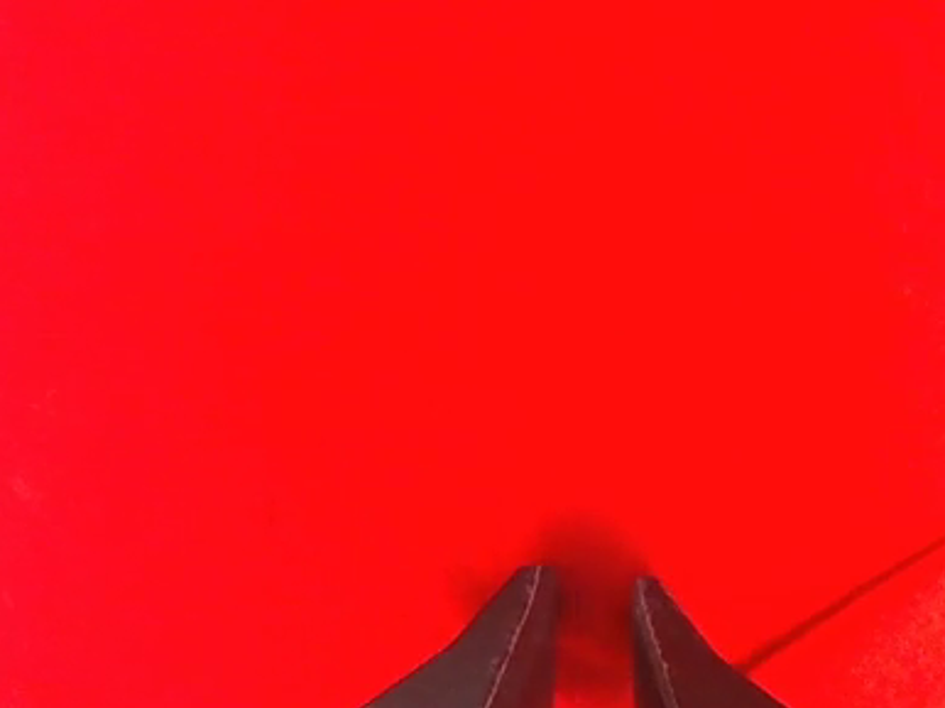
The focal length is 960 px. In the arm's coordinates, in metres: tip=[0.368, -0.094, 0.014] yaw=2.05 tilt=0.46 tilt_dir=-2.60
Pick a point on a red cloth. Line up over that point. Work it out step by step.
Red cloth: pixel (324, 253)
Going straight down, the gripper lands at: (586, 592)
Error right in the image ≈ -0.035 m
Error up in the image ≈ 0.053 m
Image right, in the arm's axes = (cos(yaw), sin(yaw)) = (cos(2.05), sin(2.05)) = (-0.461, 0.887)
Image up, in the arm's axes = (-sin(yaw), cos(yaw)) = (-0.887, -0.461)
Move = error right × image right + error up × image up = -0.035 × (-0.461, 0.887) + 0.053 × (-0.887, -0.461) = (-0.031, -0.055) m
Goal = tip + move = (0.368, -0.094) + (-0.031, -0.055) = (0.337, -0.149) m
Distance to move = √((-0.031)² + (-0.055)²) = 0.063 m
Lined up before moving (within 0.02 m)? 0.063 ≥ 0.02, so no
